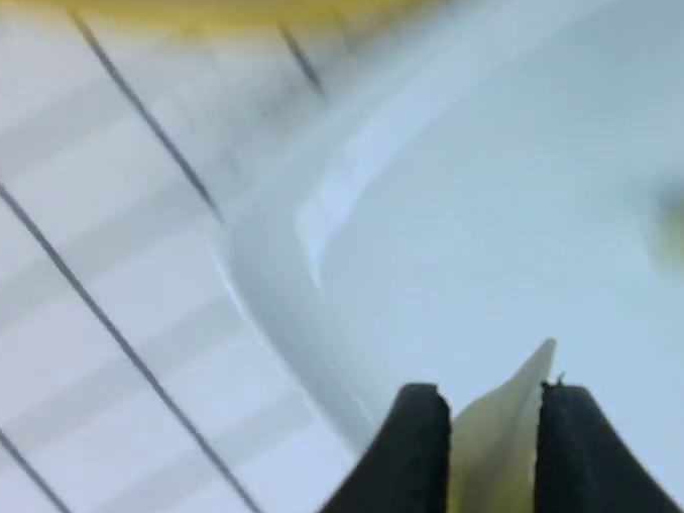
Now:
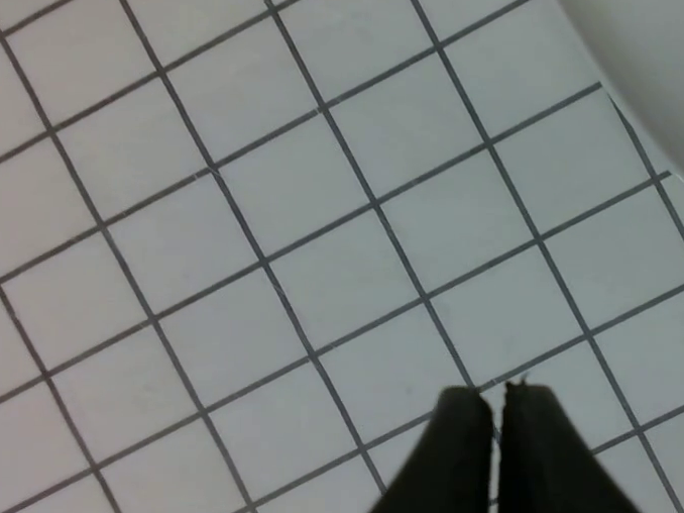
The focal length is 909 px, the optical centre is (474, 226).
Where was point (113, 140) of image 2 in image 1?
out of view
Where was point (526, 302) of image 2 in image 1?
out of view
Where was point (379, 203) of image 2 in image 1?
out of view
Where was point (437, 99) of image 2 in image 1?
out of view
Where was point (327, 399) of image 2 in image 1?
out of view
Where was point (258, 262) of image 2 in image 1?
out of view
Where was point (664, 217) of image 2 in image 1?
out of view
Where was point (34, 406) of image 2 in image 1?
out of view
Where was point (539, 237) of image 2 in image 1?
out of view
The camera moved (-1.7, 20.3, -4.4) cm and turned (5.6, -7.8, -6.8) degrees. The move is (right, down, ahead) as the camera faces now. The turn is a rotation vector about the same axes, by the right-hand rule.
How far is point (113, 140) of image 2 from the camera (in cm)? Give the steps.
Match in image 1: out of view, so can't triangulate
Depth ≈ 33.7 cm
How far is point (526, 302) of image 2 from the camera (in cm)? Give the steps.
Match in image 1: out of view, so can't triangulate
Depth ≈ 33.1 cm
